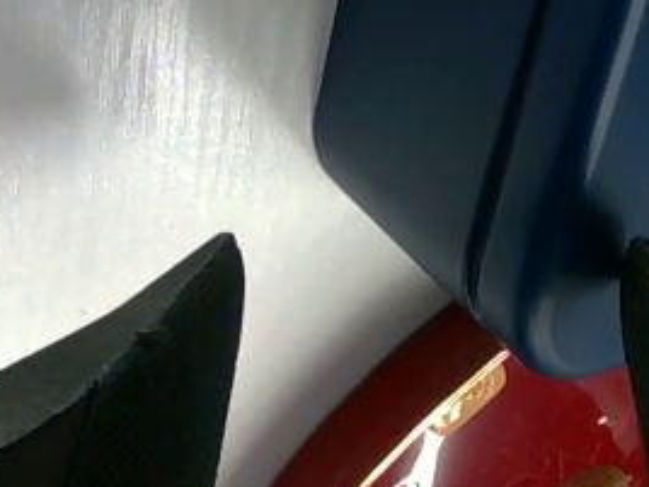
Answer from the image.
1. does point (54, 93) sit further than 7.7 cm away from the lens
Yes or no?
Yes
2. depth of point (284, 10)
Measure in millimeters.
171 mm
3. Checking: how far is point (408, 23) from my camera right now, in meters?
0.157 m
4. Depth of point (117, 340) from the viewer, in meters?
0.104 m
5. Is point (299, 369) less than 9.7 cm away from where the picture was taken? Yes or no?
No
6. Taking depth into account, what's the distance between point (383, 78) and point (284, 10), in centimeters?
2.3 cm
